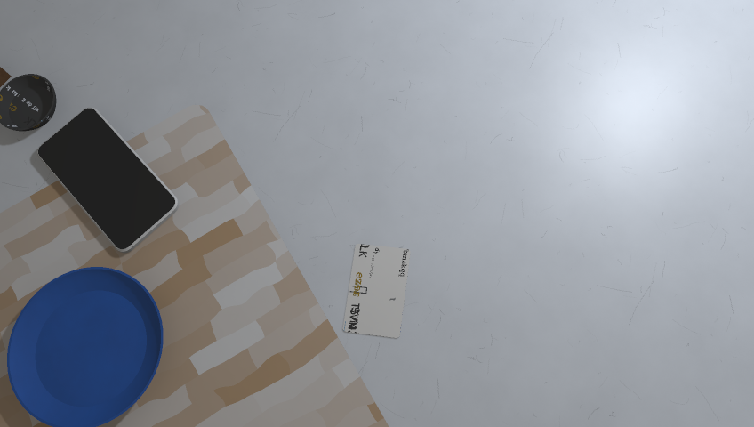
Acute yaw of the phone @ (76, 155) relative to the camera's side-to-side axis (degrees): 47
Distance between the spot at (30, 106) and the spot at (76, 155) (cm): 9
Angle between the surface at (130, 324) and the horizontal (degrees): 0
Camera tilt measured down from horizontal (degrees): 71
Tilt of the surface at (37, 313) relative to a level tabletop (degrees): 30
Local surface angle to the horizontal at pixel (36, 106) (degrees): 0
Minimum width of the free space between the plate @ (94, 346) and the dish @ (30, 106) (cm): 17
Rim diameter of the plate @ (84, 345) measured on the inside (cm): 15
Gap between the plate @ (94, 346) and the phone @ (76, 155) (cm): 2
